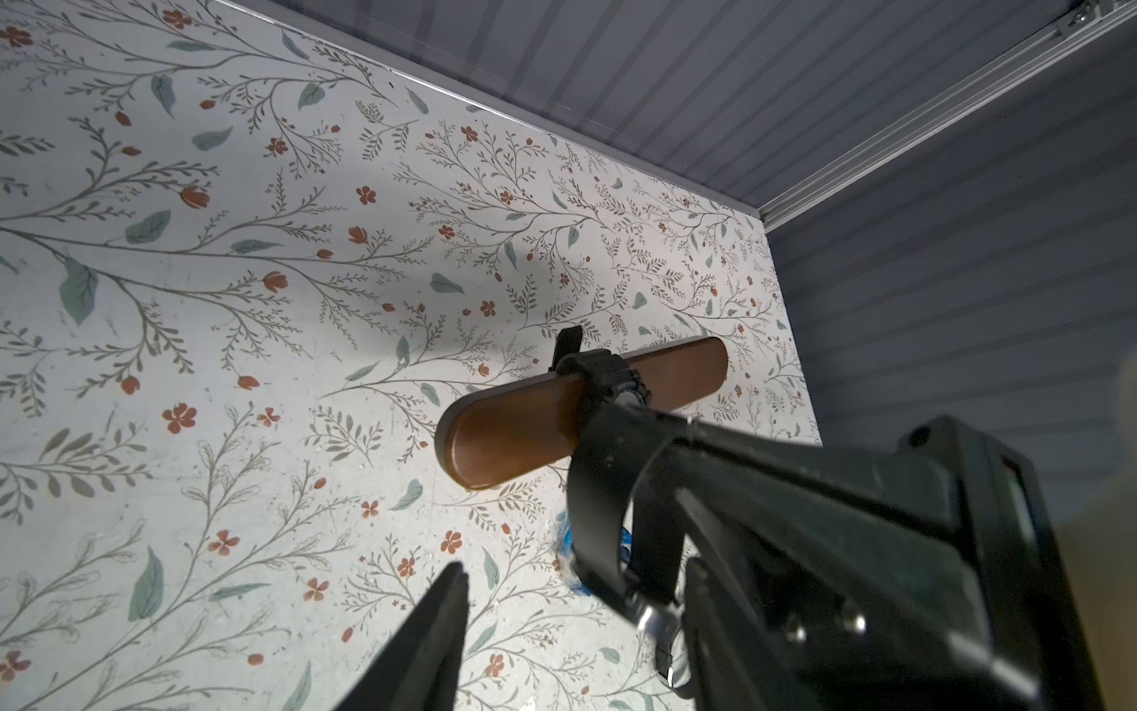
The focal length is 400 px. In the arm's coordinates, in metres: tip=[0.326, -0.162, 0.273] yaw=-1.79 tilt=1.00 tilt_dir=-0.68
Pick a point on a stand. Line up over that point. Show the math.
Stand: at (511, 439)
Where the gripper would land: (369, 546)
Offset right in the picture ≈ 0.033 m
Offset up in the picture ≈ 0.050 m
Picture right, in the arm's axes = (cos(yaw), sin(yaw)) = (cos(-1.79), sin(-1.79)) = (-0.217, -0.976)
Picture up, in the arm's axes = (-sin(yaw), cos(yaw)) = (0.976, -0.217)
Move = offset right * picture right + offset up * picture up = 0.033 * (-0.217, -0.976) + 0.050 * (0.976, -0.217) = (0.042, -0.043) m
Target = tip + move = (0.326, -0.162) + (0.042, -0.043) = (0.368, -0.205) m
Distance to move = sqrt(0.042^2 + (-0.043)^2) = 0.060 m
Lined up before moving (within 0.02 m)? 0.060 >= 0.02, so no
